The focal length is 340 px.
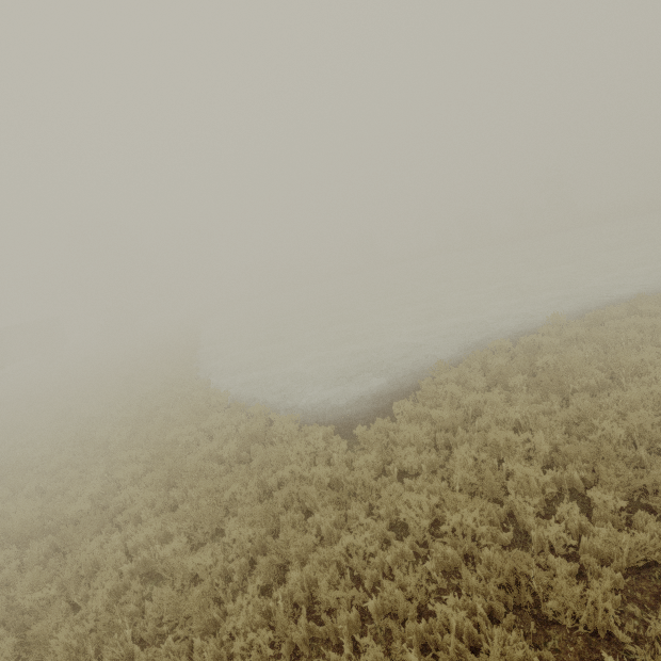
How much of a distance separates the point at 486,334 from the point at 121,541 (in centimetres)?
1337

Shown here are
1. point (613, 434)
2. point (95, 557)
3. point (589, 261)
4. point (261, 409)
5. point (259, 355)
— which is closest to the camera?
point (613, 434)

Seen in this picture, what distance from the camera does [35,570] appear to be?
244 inches

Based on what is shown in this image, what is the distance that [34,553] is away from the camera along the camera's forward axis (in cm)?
696

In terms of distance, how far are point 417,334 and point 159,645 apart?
47.1ft

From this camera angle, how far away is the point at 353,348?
685 inches

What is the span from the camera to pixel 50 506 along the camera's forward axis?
8.47 m

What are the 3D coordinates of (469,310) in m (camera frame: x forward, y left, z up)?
(18.66, -7.59, 1.08)

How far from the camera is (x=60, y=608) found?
5563 mm

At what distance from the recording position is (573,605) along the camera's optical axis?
3.77m

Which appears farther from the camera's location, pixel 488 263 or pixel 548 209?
pixel 548 209

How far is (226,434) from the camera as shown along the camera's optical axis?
10.2m

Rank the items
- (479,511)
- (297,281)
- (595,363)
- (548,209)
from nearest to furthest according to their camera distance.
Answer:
(479,511) < (595,363) < (548,209) < (297,281)

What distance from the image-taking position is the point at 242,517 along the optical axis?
22.1 ft

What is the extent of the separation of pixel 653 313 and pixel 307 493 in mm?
11757

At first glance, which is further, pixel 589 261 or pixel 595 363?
pixel 589 261

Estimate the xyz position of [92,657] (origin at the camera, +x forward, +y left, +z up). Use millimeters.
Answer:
(4621, 3253, -4460)

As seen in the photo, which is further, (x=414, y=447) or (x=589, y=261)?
(x=589, y=261)
